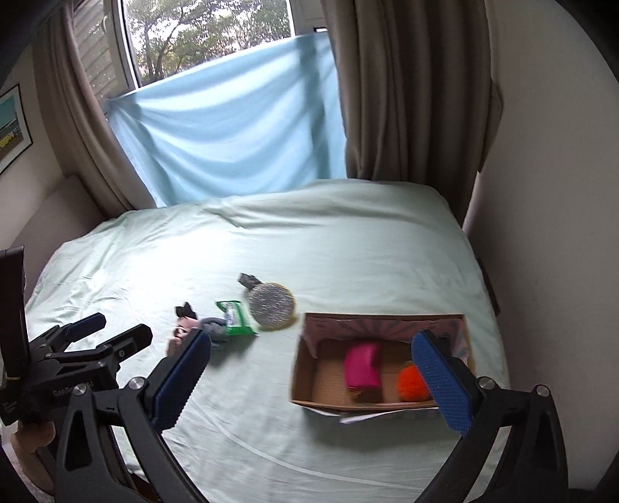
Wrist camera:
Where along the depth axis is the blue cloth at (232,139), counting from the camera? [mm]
945 millimetres
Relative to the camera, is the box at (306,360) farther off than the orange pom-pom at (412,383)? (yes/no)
yes
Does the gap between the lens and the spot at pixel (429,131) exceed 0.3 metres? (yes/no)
yes
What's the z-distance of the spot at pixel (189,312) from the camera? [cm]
54.7 centimetres
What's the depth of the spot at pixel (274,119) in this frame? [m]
0.873 metres
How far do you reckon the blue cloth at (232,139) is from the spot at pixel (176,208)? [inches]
16.1 inches
